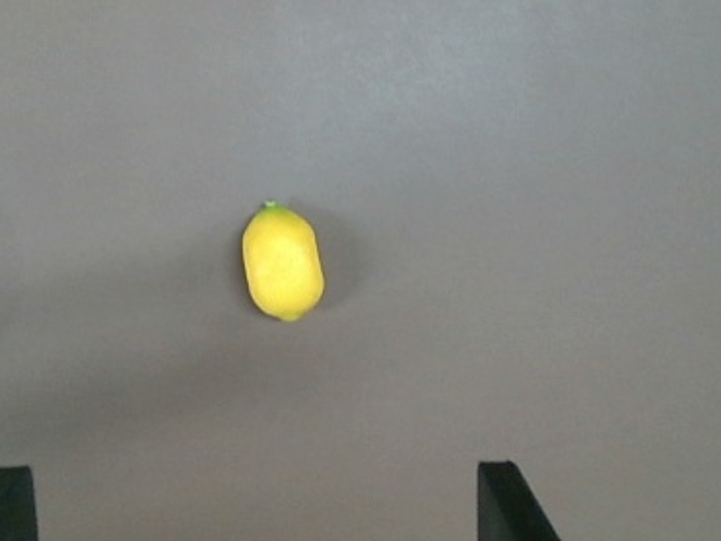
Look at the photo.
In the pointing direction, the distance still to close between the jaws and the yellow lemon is 0.391 m.
